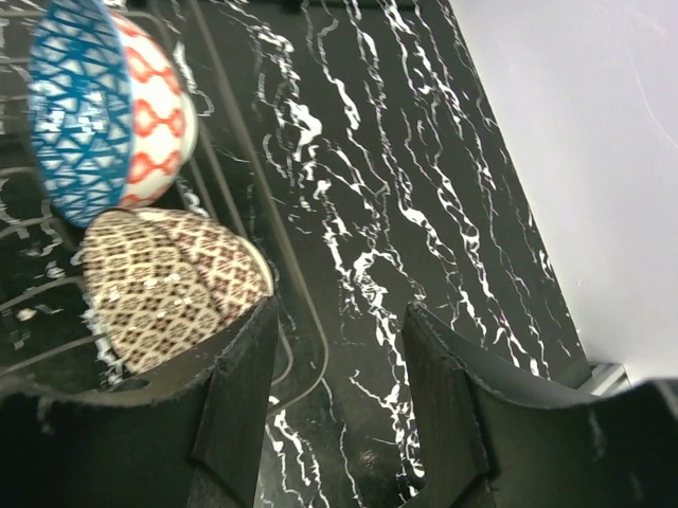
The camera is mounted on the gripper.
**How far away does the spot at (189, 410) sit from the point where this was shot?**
Approx. 6.6 cm.

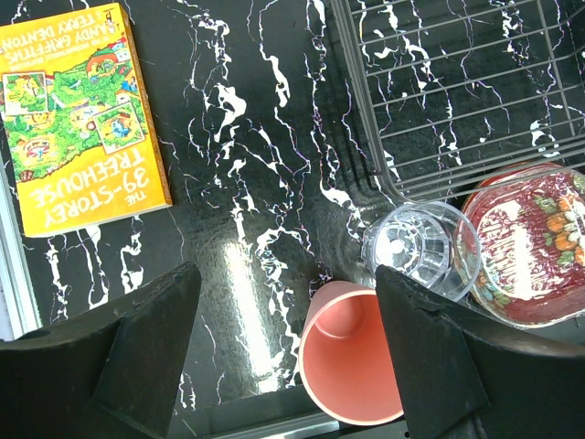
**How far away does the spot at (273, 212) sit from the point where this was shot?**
Approx. 35.6 cm.

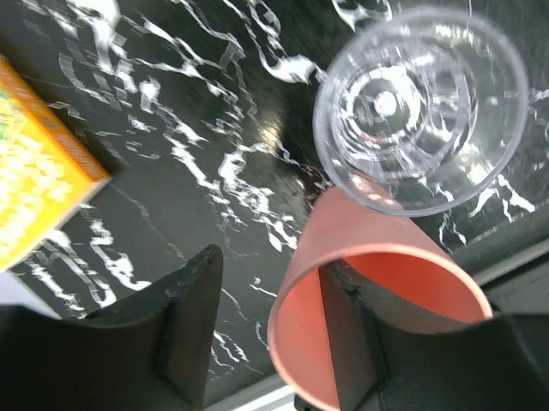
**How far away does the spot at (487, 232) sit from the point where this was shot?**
Approx. 24.0 cm.

